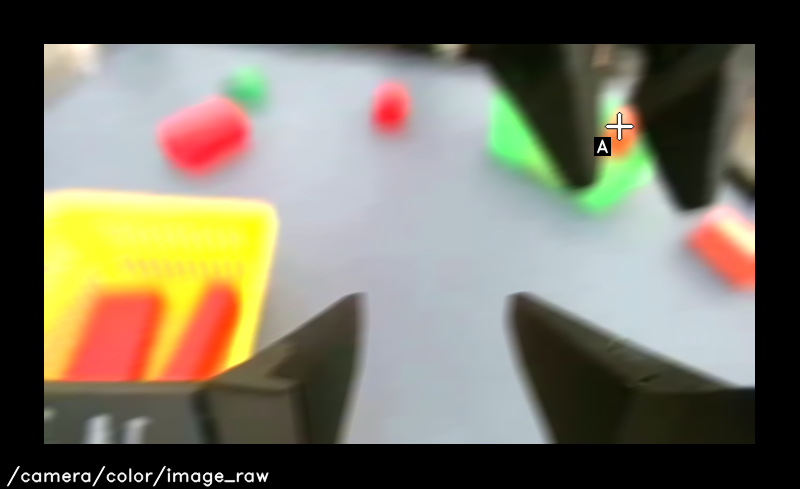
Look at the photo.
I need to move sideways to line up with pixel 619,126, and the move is 196 millimetres to the right.
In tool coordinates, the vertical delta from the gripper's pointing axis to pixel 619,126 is 43 millimetres up.
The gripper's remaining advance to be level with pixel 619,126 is 261 millimetres.
